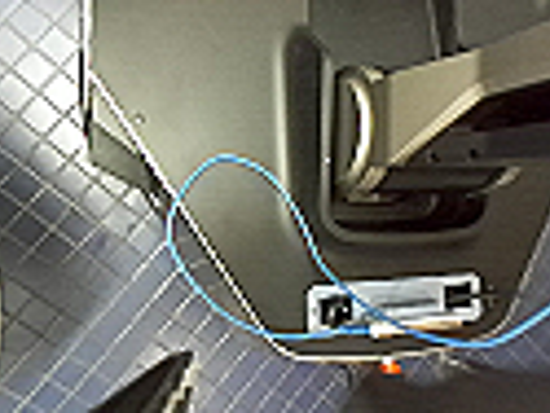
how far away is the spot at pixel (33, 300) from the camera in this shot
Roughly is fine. roughly 25 inches
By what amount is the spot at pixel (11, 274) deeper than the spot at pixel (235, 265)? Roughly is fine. roughly 9 inches
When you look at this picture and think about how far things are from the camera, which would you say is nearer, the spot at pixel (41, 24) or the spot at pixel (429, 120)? the spot at pixel (429, 120)
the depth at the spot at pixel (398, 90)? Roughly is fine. roughly 13 inches
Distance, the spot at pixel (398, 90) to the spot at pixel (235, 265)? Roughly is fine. roughly 8 inches
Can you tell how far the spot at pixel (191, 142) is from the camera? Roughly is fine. roughly 15 inches
